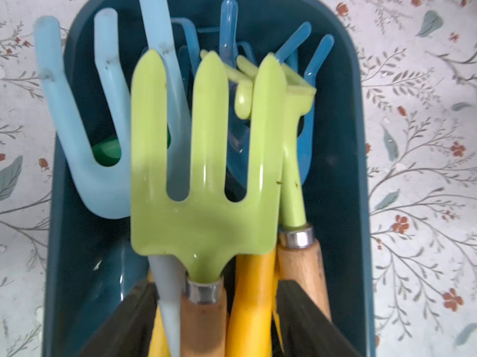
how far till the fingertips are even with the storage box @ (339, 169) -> Roughly 6.6 cm ahead of the tips.
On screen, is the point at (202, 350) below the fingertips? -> Yes.
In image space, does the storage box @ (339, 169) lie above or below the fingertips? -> The storage box @ (339, 169) appears above the fingertips in the picture.
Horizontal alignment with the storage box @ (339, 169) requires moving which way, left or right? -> Right.
